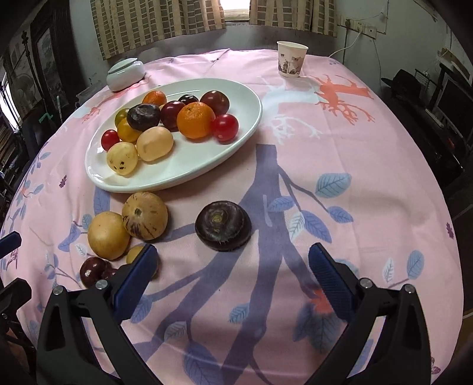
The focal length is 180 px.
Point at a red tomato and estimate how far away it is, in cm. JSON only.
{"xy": [224, 127], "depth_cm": 18.9}
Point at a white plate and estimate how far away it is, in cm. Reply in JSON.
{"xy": [189, 159], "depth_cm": 19.6}
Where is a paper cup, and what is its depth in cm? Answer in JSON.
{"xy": [291, 54], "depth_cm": 29.5}
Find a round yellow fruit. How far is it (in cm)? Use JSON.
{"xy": [107, 235], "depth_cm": 12.4}
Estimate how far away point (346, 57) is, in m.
0.705
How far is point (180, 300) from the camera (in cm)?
11.9
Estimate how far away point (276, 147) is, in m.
0.201
